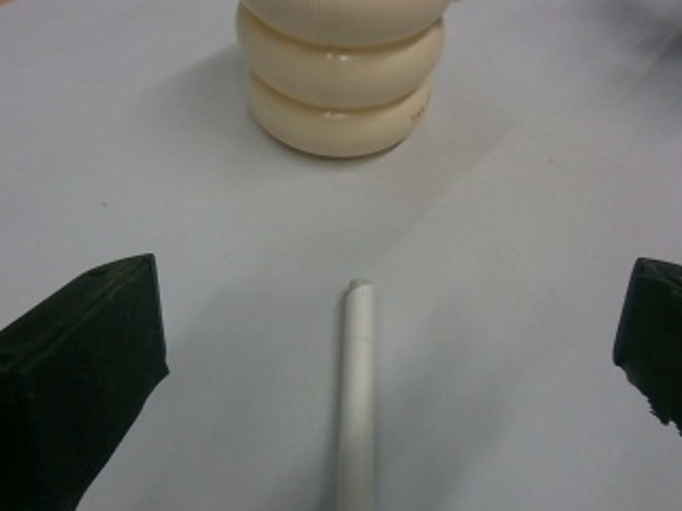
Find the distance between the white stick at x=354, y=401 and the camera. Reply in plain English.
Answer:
Seen from the camera, the white stick at x=354, y=401 lies at a depth of 0.173 m.
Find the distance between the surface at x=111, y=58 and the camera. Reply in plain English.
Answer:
Seen from the camera, the surface at x=111, y=58 lies at a depth of 0.291 m.
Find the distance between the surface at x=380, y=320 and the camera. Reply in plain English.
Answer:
Seen from the camera, the surface at x=380, y=320 lies at a depth of 0.204 m.
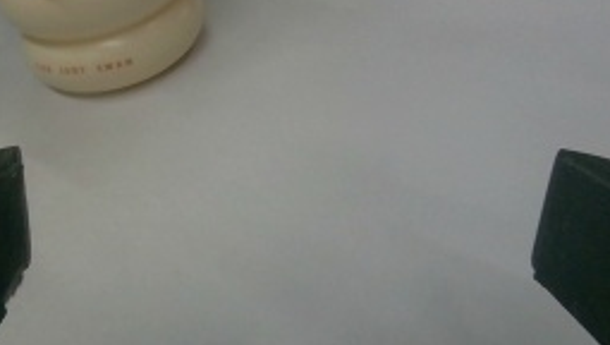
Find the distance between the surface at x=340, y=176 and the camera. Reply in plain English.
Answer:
Seen from the camera, the surface at x=340, y=176 lies at a depth of 0.208 m.
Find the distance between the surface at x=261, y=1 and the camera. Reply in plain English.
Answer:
Seen from the camera, the surface at x=261, y=1 lies at a depth of 0.312 m.
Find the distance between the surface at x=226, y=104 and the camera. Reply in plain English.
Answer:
Seen from the camera, the surface at x=226, y=104 lies at a depth of 0.245 m.
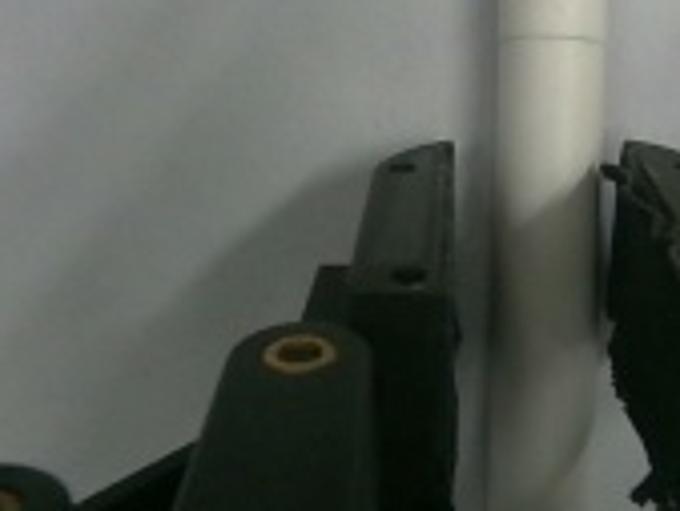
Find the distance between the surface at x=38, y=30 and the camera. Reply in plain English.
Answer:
Seen from the camera, the surface at x=38, y=30 lies at a depth of 0.114 m.
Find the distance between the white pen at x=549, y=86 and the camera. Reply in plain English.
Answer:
Seen from the camera, the white pen at x=549, y=86 lies at a depth of 0.094 m.
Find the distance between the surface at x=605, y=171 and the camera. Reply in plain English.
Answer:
Seen from the camera, the surface at x=605, y=171 lies at a depth of 0.093 m.
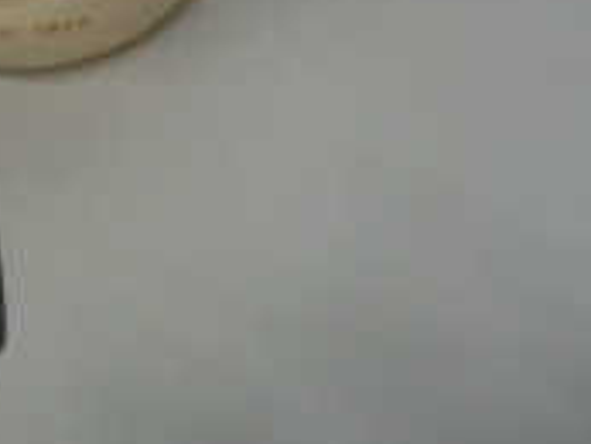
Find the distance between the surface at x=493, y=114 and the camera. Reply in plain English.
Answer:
Seen from the camera, the surface at x=493, y=114 lies at a depth of 0.214 m.
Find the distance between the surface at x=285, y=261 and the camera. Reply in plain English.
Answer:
Seen from the camera, the surface at x=285, y=261 lies at a depth of 0.188 m.
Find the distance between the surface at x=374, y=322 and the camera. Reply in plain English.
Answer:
Seen from the camera, the surface at x=374, y=322 lies at a depth of 0.173 m.
